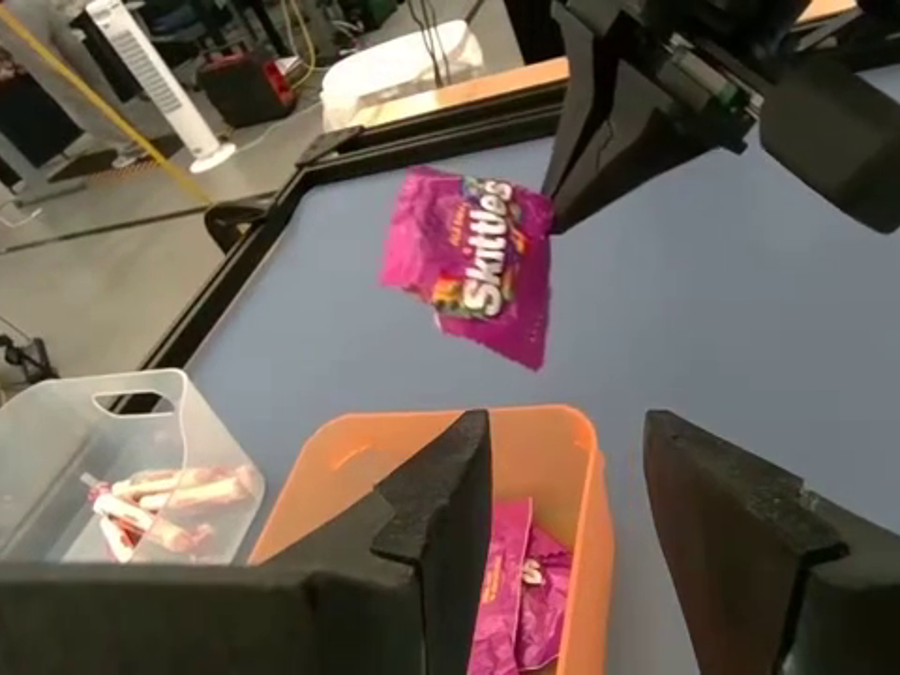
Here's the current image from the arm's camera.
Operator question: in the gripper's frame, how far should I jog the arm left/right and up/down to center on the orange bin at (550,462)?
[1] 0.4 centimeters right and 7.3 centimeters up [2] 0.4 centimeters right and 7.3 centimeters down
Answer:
[2] 0.4 centimeters right and 7.3 centimeters down
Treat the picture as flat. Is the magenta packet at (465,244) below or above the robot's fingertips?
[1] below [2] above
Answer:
[2] above
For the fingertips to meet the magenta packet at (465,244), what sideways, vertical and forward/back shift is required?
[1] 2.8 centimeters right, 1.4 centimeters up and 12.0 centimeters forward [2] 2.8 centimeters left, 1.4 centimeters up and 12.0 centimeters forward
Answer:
[2] 2.8 centimeters left, 1.4 centimeters up and 12.0 centimeters forward
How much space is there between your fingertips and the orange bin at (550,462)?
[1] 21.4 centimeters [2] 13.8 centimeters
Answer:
[2] 13.8 centimeters
